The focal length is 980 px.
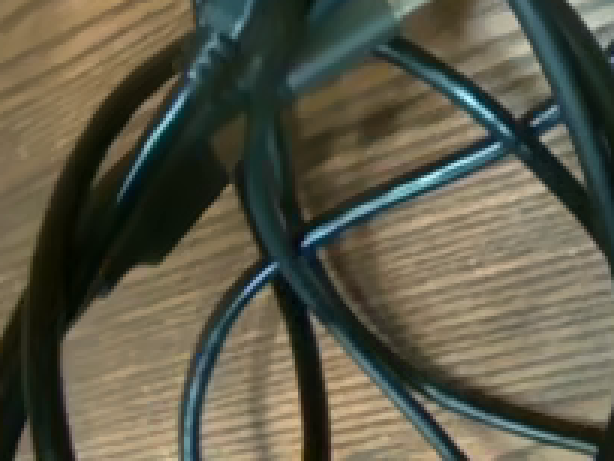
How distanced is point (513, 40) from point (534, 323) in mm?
56

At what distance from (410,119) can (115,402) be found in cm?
12.1

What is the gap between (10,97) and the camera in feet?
0.804

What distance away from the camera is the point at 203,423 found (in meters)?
0.249

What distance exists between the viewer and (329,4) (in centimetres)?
14.7

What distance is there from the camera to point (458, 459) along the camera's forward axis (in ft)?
0.682

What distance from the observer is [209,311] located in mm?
236

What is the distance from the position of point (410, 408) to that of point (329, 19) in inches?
3.67

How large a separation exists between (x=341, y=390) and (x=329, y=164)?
0.053 m

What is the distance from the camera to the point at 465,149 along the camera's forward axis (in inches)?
7.19

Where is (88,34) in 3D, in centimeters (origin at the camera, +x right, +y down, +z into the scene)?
(-4.9, -4.5, 22.6)

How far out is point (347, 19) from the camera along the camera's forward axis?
5.88 inches

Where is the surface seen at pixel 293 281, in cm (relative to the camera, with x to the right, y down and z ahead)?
(-0.2, 1.0, 20.0)

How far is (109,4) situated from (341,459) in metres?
0.116

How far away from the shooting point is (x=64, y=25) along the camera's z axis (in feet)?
0.750

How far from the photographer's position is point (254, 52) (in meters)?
0.141

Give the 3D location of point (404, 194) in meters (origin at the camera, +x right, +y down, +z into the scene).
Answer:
(0.020, -0.007, 0.191)
